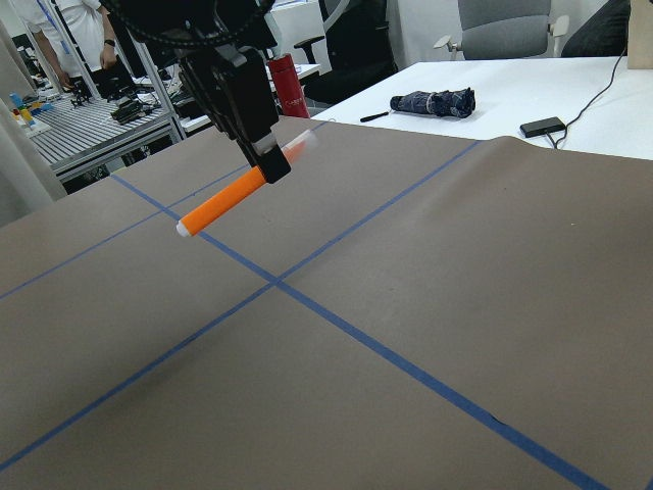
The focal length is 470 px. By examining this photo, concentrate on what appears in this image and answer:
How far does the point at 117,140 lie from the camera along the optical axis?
1.72 metres

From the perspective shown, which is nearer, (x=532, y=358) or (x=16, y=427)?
(x=532, y=358)

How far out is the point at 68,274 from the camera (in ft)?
2.49

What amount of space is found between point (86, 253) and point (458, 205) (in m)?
0.62

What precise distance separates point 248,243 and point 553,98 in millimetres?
801

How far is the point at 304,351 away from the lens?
455 mm

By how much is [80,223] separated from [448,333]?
2.677ft

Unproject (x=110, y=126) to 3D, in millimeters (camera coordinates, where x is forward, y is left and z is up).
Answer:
(1898, 872, 473)

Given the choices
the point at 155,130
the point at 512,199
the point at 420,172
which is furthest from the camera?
the point at 155,130

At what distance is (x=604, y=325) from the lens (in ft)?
1.24

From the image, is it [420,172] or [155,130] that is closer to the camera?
[420,172]

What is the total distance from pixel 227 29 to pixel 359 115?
1.07 m

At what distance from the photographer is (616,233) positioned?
0.47 m

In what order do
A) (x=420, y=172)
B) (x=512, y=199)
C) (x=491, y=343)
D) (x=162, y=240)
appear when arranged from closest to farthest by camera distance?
1. (x=491, y=343)
2. (x=512, y=199)
3. (x=420, y=172)
4. (x=162, y=240)

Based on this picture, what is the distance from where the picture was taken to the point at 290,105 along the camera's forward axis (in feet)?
4.01

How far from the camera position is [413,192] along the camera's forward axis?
0.66m

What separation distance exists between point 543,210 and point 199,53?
0.41 m

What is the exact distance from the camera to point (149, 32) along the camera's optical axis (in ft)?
0.97

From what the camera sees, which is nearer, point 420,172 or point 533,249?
point 533,249

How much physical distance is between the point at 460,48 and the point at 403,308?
92.11 inches

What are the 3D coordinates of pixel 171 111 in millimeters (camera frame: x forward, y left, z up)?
(1817, 597, 508)

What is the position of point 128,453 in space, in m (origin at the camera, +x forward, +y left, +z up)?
(0.412, 0.174, -0.185)

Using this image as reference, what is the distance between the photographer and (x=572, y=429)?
0.32 metres
